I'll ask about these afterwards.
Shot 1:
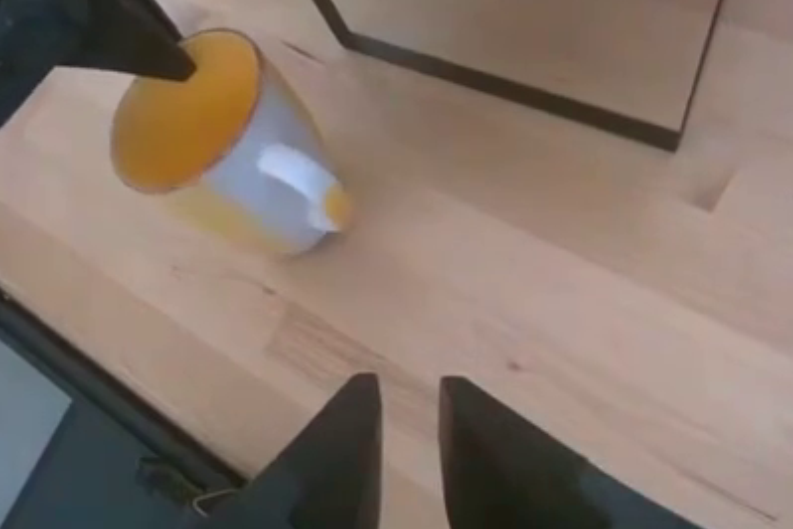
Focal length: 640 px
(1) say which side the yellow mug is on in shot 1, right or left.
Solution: left
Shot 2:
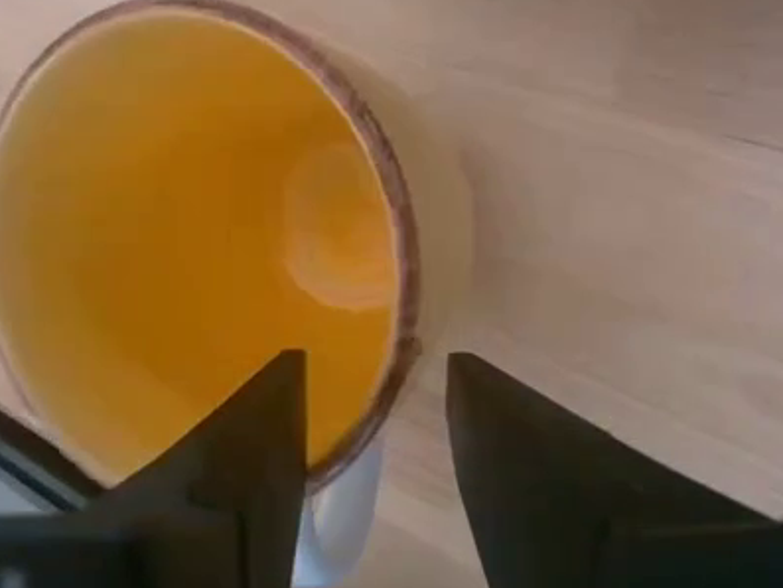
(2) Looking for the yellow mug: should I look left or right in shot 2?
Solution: left
